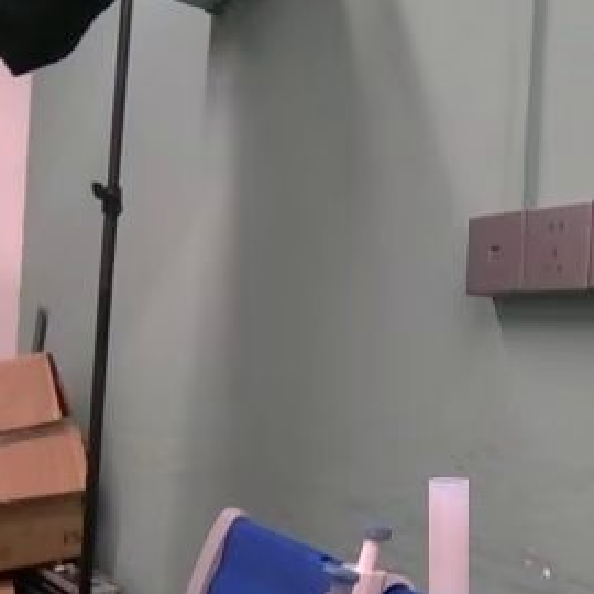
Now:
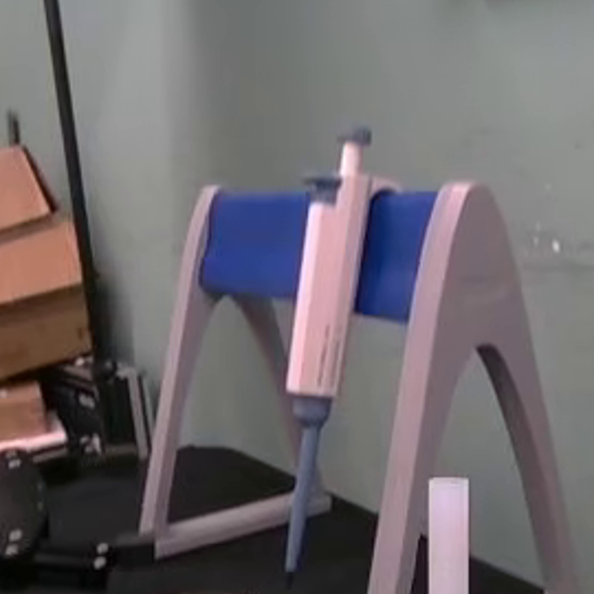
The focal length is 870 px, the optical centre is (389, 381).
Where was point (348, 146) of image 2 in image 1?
[369, 543]
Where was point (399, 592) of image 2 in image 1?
out of view
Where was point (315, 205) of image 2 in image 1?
out of view
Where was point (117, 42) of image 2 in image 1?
[157, 278]
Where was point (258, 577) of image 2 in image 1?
out of view
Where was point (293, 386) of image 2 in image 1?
out of view
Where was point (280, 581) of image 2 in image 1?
out of view
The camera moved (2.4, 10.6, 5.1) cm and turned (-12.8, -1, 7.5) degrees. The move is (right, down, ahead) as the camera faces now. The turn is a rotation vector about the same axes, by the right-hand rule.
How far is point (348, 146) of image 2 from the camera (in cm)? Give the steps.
Same point in image 1: (369, 543)
Lens distortion: small
Without the rotation = (369, 543) rotated by (12.8, 1, -7.5) degrees = (393, 348)
Shift in y = 348 - 146 = 202 px
Pixels from centre = 348 - 381 = -33 px
Depth = (focal length * move down - pixels from centre * move ahead) / shift = (870 * 10.6 - (-33) * 5.1) / 202 = (9222 - (-168.3)) / 202 = 9390.3 / 202 = 46.5 cm
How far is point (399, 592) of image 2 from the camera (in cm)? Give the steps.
Same point in image 1: out of view, so can't triangulate
Depth ≈ 42.7 cm
